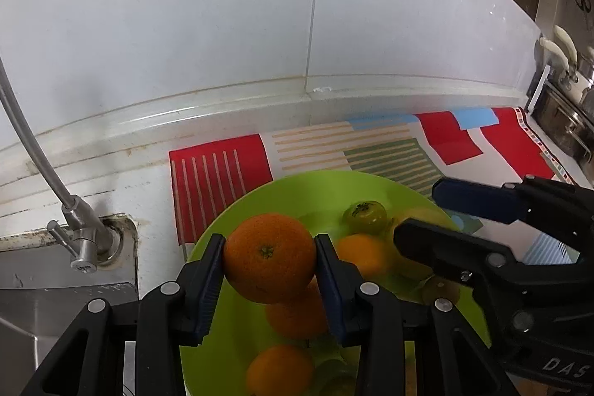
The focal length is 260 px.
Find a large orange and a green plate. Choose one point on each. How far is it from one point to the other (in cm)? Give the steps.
Large orange: at (271, 252), depth ≈ 9.5 cm
Green plate: at (317, 197), depth ≈ 19.6 cm
Gap in the image plane ≈ 3.8 cm
Depth gap = 19.6 − 9.5 = 10.1 cm
Distance = √(gap in the image plane² + depth gap²) = √(3.8² + 10.1²) = 10.8 cm
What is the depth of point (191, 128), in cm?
22.8
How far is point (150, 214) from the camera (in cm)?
19.9
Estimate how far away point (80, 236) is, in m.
0.146
